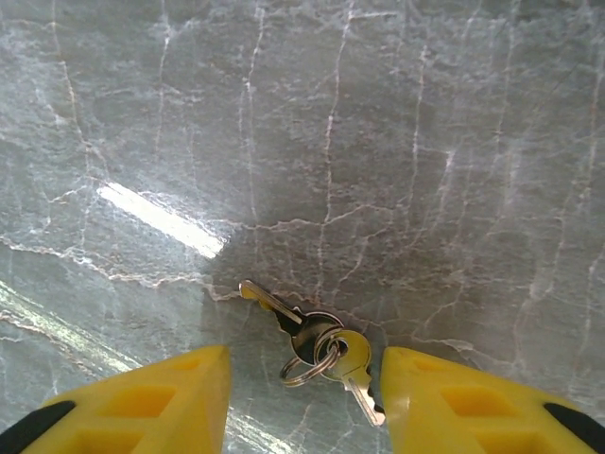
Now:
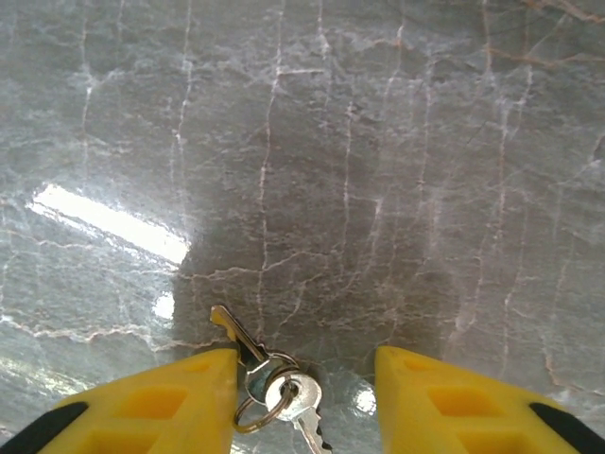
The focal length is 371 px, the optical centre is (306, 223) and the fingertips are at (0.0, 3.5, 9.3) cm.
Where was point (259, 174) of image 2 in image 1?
[326, 123]
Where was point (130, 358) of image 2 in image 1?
[193, 306]
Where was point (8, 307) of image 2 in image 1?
[88, 250]
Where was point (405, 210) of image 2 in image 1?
[478, 163]
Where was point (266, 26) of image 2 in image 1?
out of view
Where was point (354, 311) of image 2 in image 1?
[417, 271]
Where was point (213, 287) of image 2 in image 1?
[274, 238]
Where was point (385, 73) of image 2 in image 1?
[464, 13]
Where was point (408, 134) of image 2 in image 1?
[487, 80]
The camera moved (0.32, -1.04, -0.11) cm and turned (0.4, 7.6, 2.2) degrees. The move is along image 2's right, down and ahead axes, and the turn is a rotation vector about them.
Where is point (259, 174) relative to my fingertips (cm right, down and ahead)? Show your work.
Same point in image 1: (326, 123)
Lens distortion: small
Corrected for the turn = (326, 123) rotated by (-0.4, -7.6, -2.2) degrees = (273, 126)
Shift in y = 126 - 174 = -48 px
Pixels from centre = 126 - 223 = -97 px
Depth = (focal length * move down - pixels from centre * move ahead) / shift = (371 * (-1.04) - (-97) * (-0.11)) / (-48) = (-385.84 - 10.67) / (-48) = -396.51 / (-48) = 8.3 cm
Right of the camera = (x - centre x) * depth / focal length = (259 - 306) * 8.3 / 371 = -1.1 cm
Down from the camera = (y - centre y) * depth / focal length = (174 - 223) * 8.3 / 371 = -1.1 cm
From the fingertips = (right, down, depth) - fingertips = (-1.1, -1.1, 8.3) - (0.0, 3.5, 9.3) = (-1.1, -4.6, -1.0) cm
If I closed now, would that point be between the fingertips? no
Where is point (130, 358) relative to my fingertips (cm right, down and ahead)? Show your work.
Same point in image 1: (193, 306)
Lens distortion: small
Corrected for the turn = (193, 306) rotated by (-0.4, -7.6, -2.2) degrees = (140, 319)
Shift in y = 319 - 358 = -39 px
Pixels from centre = 319 - 223 = 96 px
Depth = (focal length * move down - pixels from centre * move ahead) / shift = (371 * (-1.04) - 96 * (-0.11)) / (-39) = (-385.84 - (-10.56)) / (-39) = -375.28 / (-39) = 9.6 cm
Right of the camera = (x - centre x) * depth / focal length = (130 - 306) * 9.6 / 371 = -4.6 cm
Down from the camera = (y - centre y) * depth / focal length = (358 - 223) * 9.6 / 371 = 3.5 cm
From the fingertips = (right, down, depth) - fingertips = (-4.6, 3.5, 9.6) - (0.0, 3.5, 9.3) = (-4.6, 0.0, 0.3) cm
If I closed now, would that point be between the fingertips? maybe
